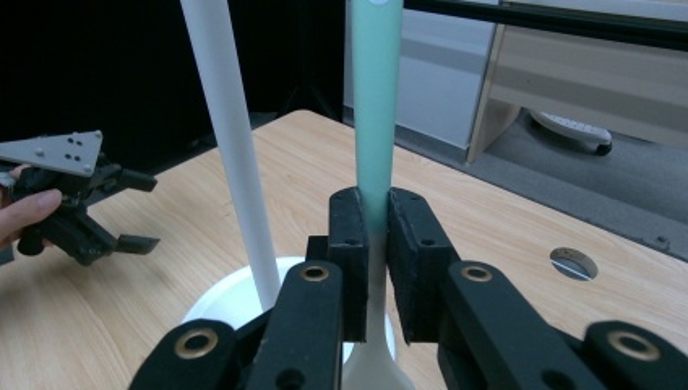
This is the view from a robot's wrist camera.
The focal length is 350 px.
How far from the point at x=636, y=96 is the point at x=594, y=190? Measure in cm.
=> 45.0cm
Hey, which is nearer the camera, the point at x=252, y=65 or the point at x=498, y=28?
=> the point at x=498, y=28
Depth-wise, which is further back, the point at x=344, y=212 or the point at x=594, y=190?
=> the point at x=594, y=190
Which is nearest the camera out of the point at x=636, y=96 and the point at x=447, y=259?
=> the point at x=447, y=259
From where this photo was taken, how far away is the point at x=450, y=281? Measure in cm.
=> 7.0cm
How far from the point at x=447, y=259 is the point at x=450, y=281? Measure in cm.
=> 0.7cm
